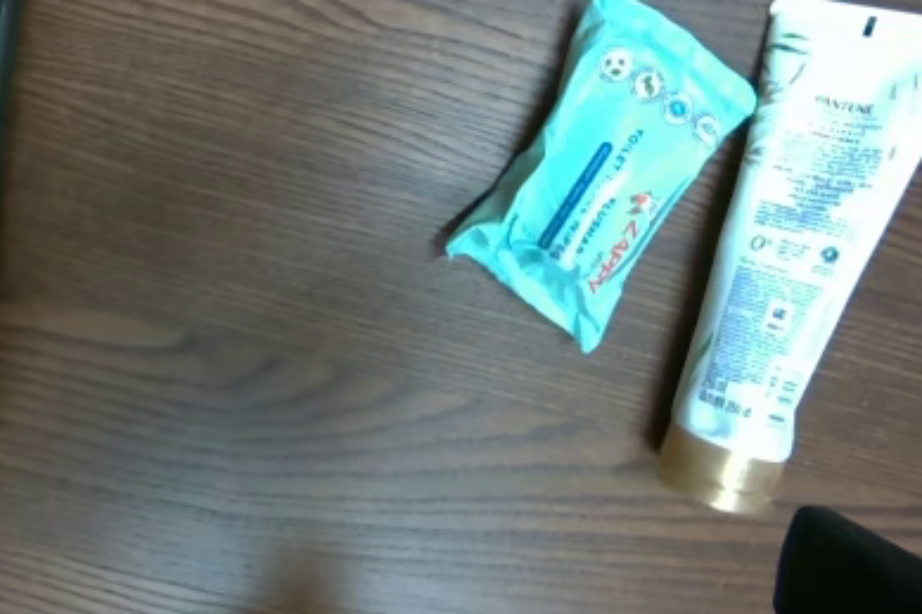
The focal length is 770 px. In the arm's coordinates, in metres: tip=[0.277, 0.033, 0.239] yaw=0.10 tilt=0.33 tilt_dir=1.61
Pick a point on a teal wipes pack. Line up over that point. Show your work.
Teal wipes pack: pixel (655, 100)
Going straight down, the gripper lands at: (347, 281)
Error right in the picture ~ 0.120 m
Error up in the picture ~ 0.077 m
Picture right, in the arm's axes = (cos(yaw), sin(yaw)) = (cos(0.10), sin(0.10)) = (0.995, 0.100)
Picture up, in the arm's axes = (-sin(yaw), cos(yaw)) = (-0.100, 0.995)
Move = error right * picture right + error up * picture up = 0.120 * (0.995, 0.100) + 0.077 * (-0.100, 0.995) = (0.112, 0.089) m
Target = tip + move = (0.277, 0.033) + (0.112, 0.089) = (0.389, 0.122) m
Length of the move = sqrt(0.112**2 + 0.089**2) = 0.143 m
Already lined up (within 0.02 m)? 0.143 >= 0.02, so no
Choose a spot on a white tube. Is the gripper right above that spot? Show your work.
White tube: pixel (866, 65)
Going straight down, the gripper lands at: (347, 281)
Error right in the picture ~ 0.214 m
Error up in the picture ~ 0.095 m
Picture right, in the arm's axes = (cos(yaw), sin(yaw)) = (cos(0.10), sin(0.10)) = (0.995, 0.100)
Picture up, in the arm's axes = (-sin(yaw), cos(yaw)) = (-0.100, 0.995)
Move = error right * picture right + error up * picture up = 0.214 * (0.995, 0.100) + 0.095 * (-0.100, 0.995) = (0.203, 0.116) m
Target = tip + move = (0.277, 0.033) + (0.203, 0.116) = (0.480, 0.149) m
Length of the move = sqrt(0.203**2 + 0.116**2) = 0.234 m
Lined up (within 0.02 m)? 0.234 >= 0.02, so no
